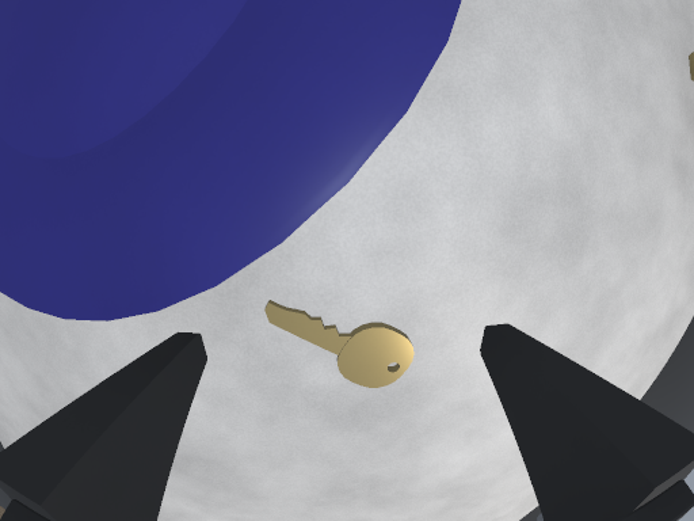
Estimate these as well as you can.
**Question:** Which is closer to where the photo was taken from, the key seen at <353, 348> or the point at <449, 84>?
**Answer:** The point at <449, 84>.

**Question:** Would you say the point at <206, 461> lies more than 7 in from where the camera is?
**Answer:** No.

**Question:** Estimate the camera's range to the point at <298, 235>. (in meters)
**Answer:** 0.085 m.

